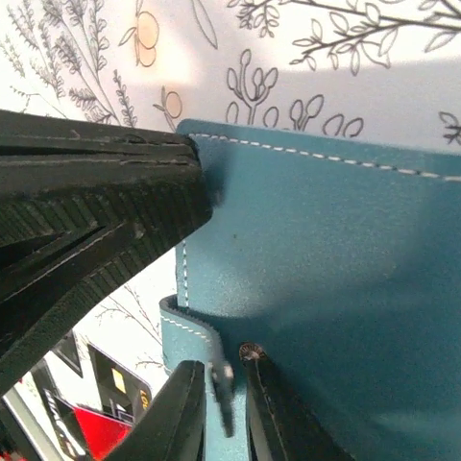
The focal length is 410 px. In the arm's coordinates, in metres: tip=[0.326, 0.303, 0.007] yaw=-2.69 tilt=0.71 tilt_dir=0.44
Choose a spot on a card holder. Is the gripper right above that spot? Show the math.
Card holder: pixel (354, 263)
Spot straight below the gripper: (237, 377)
Gap right in the picture ≈ 0.024 m
Gap up in the picture ≈ 0.037 m
Picture right, in the arm's axes = (cos(yaw), sin(yaw)) = (cos(-2.69), sin(-2.69)) = (-0.900, -0.436)
Picture up, in the arm's axes = (-sin(yaw), cos(yaw)) = (0.436, -0.900)
Move = gap right × picture right + gap up × picture up = 0.024 × (-0.900, -0.436) + 0.037 × (0.436, -0.900) = (-0.005, -0.044) m
Goal = tip + move = (0.326, 0.303) + (-0.005, -0.044) = (0.321, 0.259) m
Distance to move = √((-0.005)² + (-0.044)²) = 0.044 m
Lined up (within 0.02 m)? 0.044 ≥ 0.02, so no
